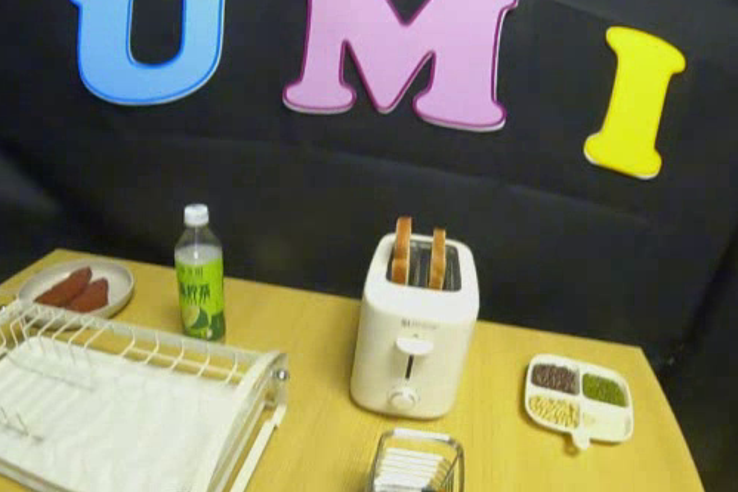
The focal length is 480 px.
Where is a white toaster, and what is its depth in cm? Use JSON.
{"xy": [417, 318], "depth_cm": 45.5}
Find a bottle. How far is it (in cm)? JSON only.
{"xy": [201, 251], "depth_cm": 54.8}
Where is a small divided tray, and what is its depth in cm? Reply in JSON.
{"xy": [576, 399], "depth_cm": 52.8}
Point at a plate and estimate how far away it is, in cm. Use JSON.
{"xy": [108, 269], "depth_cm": 76.1}
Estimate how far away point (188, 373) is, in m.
0.556
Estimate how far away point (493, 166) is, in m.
0.692
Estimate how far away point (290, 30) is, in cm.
61.6
